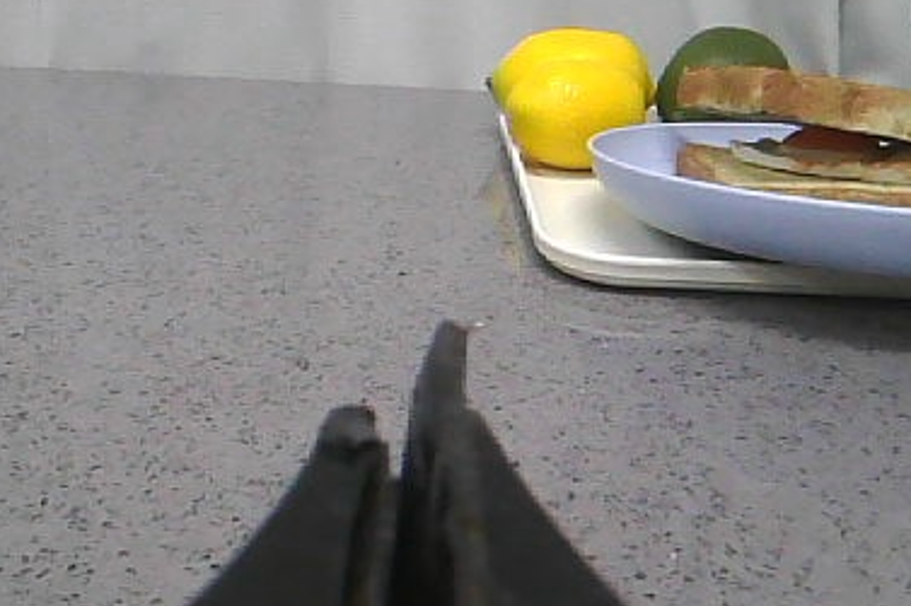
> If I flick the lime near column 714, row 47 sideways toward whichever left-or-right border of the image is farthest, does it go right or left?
left
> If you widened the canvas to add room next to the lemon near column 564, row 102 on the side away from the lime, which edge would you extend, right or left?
left
